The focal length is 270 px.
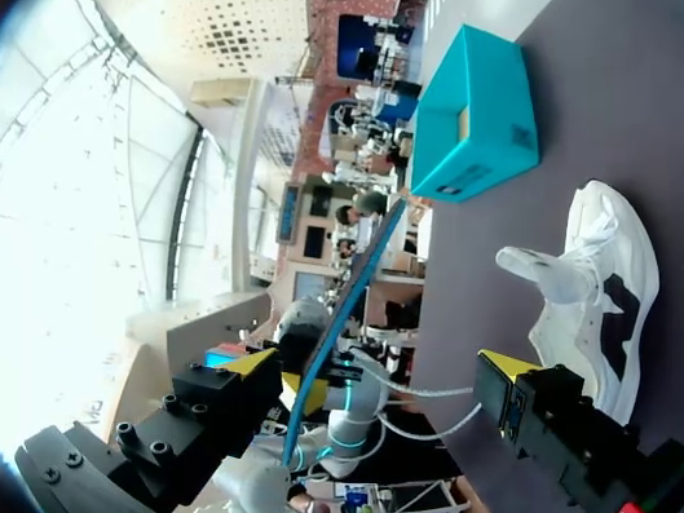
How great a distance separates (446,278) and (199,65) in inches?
318.96

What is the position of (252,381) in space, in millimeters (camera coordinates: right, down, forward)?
(-33, 45, 87)

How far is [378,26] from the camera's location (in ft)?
15.098

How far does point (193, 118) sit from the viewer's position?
6.718 metres

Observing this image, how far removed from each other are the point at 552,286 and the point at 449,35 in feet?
13.247

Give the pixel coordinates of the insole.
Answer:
(353, 301)

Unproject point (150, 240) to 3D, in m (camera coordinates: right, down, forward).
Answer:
(-5.181, -0.399, 5.994)

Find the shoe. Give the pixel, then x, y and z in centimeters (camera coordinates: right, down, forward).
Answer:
[592,288], at (20.6, 2.8, 15.4)

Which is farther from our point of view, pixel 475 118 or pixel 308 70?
pixel 308 70

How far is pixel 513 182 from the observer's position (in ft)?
1.395

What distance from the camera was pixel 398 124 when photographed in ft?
14.396

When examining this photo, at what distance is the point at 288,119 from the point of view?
6461mm

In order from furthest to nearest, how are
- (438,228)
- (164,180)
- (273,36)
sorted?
(164,180) > (273,36) > (438,228)

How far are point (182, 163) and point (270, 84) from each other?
347.1 centimetres

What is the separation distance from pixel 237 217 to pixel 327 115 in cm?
358.8

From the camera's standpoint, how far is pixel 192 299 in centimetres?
699.2

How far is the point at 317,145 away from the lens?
6.547 meters

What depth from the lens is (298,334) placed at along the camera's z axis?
323 mm

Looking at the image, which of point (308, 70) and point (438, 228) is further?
point (308, 70)

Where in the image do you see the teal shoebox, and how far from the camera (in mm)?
(476, 119), 341 mm
